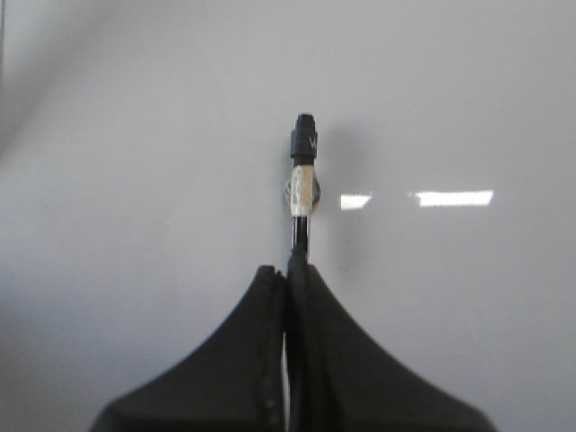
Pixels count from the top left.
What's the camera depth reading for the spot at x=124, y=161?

Approx. 14.9 in

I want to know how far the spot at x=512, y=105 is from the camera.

Approx. 14.4 in

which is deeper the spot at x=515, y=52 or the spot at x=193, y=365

The spot at x=515, y=52

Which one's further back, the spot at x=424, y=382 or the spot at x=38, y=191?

The spot at x=38, y=191

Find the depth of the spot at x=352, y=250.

Approx. 14.3 in

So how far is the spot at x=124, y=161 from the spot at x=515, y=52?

Approx. 13.4 in

